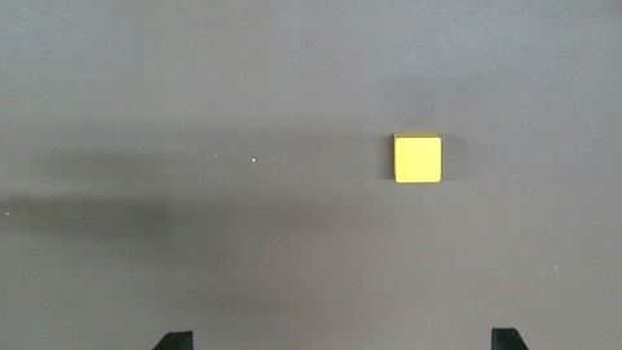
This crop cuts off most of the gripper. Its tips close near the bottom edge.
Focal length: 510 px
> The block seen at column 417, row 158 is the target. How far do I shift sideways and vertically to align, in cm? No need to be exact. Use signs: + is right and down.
(6, -1)
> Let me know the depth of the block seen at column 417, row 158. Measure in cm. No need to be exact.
55
